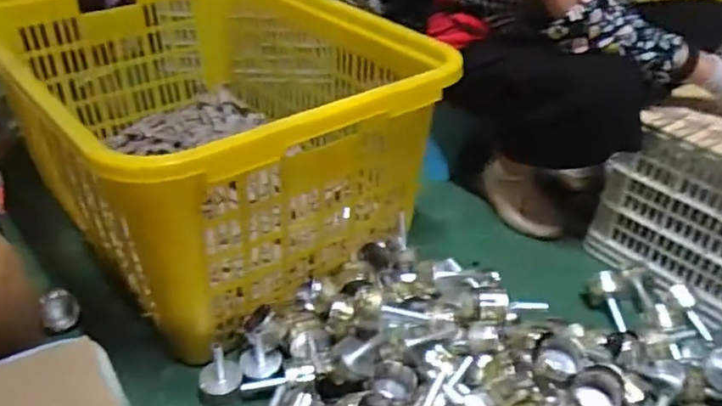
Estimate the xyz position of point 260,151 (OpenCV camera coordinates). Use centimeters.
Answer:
(-12.8, -6.4, 77.6)

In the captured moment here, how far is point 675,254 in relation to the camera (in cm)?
108.9

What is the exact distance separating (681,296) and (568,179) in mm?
347

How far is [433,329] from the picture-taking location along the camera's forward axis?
0.860 m

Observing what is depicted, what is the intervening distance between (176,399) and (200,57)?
0.911 meters

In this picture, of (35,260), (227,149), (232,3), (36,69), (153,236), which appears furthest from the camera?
(232,3)

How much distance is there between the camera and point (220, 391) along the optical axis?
881mm

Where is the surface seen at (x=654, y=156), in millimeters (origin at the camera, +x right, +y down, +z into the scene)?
(503, -78, 1060)

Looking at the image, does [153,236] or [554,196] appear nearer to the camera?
[153,236]

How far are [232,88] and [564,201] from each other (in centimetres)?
81.3

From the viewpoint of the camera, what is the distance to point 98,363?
55.5cm

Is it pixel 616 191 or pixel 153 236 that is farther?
pixel 616 191

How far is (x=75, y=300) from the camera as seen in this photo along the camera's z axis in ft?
3.385

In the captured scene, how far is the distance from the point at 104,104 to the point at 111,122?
0.044m

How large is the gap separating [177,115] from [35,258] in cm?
50.4

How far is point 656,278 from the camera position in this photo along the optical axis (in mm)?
1102

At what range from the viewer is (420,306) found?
0.911m

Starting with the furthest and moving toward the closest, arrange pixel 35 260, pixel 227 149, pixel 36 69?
pixel 36 69
pixel 35 260
pixel 227 149

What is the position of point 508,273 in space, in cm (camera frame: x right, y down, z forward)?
(29.6, 14.1, 122.8)

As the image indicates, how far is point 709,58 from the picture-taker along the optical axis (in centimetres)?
102.4

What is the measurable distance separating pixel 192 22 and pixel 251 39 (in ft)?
0.479

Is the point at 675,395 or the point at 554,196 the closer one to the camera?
the point at 675,395

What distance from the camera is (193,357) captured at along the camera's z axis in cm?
94.2
